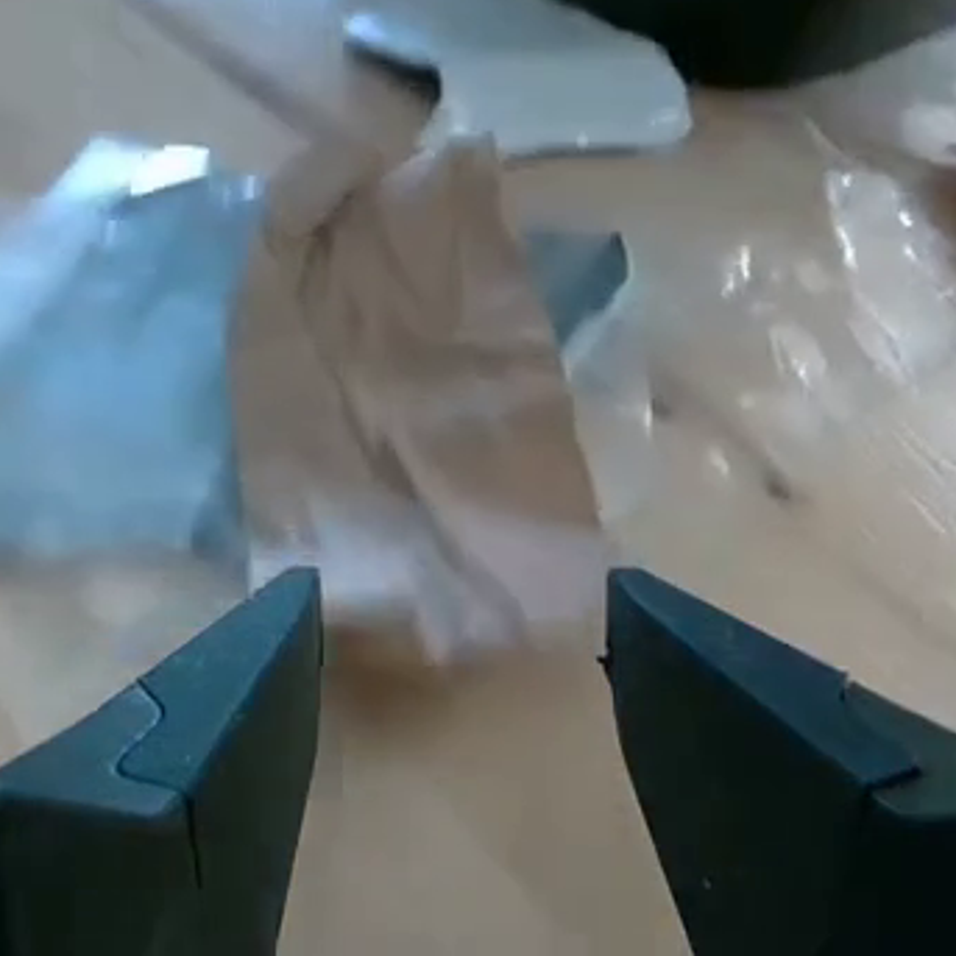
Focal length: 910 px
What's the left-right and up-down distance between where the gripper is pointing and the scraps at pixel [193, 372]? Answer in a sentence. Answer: You'd go 4.9 centimetres left and 0.8 centimetres up.
